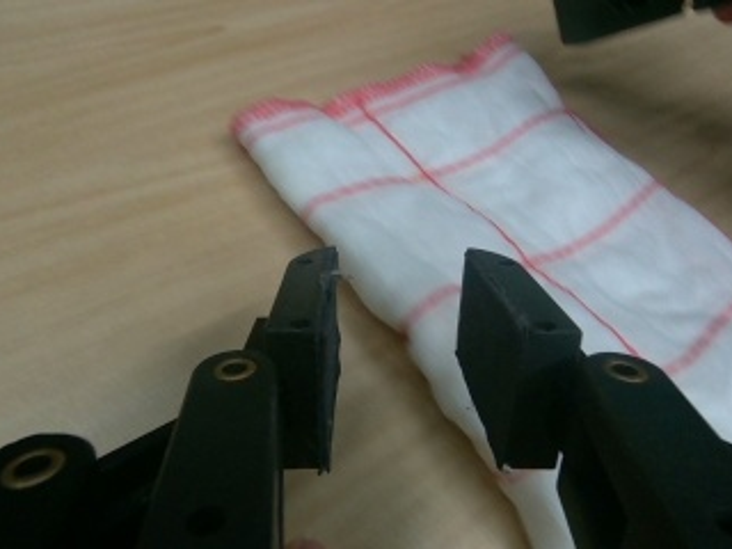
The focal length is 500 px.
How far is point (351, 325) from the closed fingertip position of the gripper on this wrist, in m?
0.033

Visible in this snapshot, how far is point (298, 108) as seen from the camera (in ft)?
0.574

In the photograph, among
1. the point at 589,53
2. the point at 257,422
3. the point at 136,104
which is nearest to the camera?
the point at 257,422

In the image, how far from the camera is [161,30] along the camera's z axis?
20.2cm

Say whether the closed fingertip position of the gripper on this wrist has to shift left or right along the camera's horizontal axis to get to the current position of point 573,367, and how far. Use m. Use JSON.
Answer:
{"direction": "right", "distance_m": 0.024}

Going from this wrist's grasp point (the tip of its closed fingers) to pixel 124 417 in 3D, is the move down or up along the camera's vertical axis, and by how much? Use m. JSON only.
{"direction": "down", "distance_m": 0.027}

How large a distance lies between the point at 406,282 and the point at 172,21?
0.157m

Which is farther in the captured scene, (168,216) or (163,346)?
(168,216)

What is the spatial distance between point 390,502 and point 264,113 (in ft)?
0.423

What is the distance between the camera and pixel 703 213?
19.9 cm

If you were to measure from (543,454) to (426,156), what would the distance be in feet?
0.424

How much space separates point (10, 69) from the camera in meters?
0.175

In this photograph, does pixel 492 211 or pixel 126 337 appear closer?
pixel 126 337

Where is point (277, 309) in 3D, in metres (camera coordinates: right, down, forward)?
(-0.014, 0.006, 0.079)

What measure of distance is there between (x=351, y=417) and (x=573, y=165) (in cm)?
13.6

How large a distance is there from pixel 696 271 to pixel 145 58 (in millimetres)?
222

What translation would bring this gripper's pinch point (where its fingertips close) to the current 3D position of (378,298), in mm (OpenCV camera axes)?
(-3, -1, 28)

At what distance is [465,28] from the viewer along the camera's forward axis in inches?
9.59

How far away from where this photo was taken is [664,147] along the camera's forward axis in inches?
8.61

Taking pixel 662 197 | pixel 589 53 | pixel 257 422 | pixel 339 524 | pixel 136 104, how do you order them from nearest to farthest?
pixel 257 422
pixel 339 524
pixel 136 104
pixel 662 197
pixel 589 53

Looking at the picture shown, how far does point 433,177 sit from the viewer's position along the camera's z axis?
0.598 ft

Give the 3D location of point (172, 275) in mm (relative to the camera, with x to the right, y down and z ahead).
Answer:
(-56, 0, 142)

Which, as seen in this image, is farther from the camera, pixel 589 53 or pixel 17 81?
pixel 589 53

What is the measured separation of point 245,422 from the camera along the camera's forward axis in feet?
0.198

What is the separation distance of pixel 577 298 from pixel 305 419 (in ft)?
0.384

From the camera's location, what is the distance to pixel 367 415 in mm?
131

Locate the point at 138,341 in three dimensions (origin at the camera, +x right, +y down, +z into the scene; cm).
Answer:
(-6.0, 1.8, 13.0)
